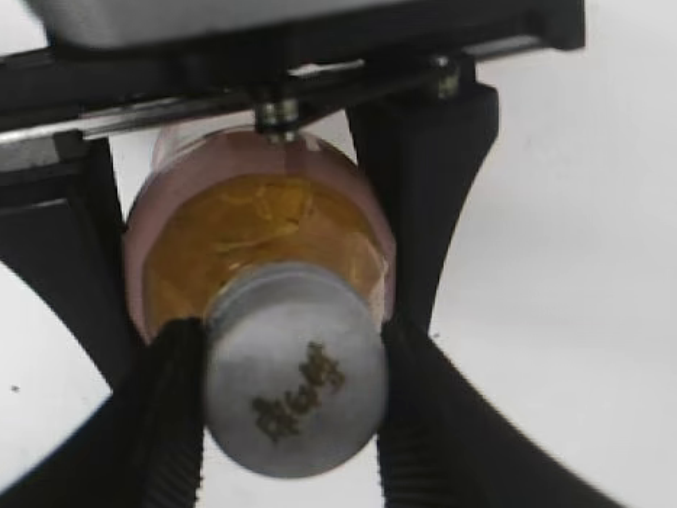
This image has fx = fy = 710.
Compare the depth of the surface at column 424, row 32 and the small round grey ribbed cap near column 295, row 375. Which is farther?
surface at column 424, row 32
What is the Euclidean distance between the surface at column 424, row 32 and the small round grey ribbed cap near column 295, row 375? Answer in inches. Just the number.
2.8
Distance, the surface at column 497, row 76 to the surface at column 593, row 365? Answer in inches. Just the number.
6.3
Give me the depth of the surface at column 640, row 305. Answer in inches. Just the number.
14.8
depth of the surface at column 632, row 170 relative to the surface at column 218, row 418, how much more
Answer in inches. Just the number.
9.8
Work out how far the surface at column 593, row 365 is from the camera's viewpoint. Answer in inches. Just the number.
14.9
Can you tell how far the surface at column 67, row 80 is from the camera? Answer in inches. Just the number.
4.8
